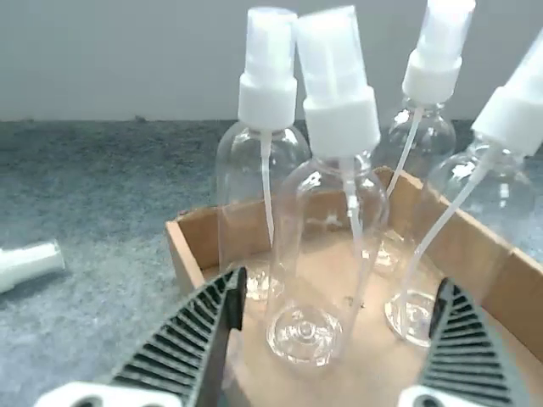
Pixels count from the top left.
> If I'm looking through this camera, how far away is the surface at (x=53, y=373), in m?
0.165 m, roughly.
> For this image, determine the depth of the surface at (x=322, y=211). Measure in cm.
Close to 12.5 cm.
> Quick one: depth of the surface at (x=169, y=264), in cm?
22.2 cm from the camera.
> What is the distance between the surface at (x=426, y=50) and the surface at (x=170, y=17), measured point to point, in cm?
Best guess: 25.1 cm.
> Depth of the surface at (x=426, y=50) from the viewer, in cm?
It's 16.1 cm away.
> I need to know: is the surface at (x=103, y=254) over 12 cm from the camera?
yes
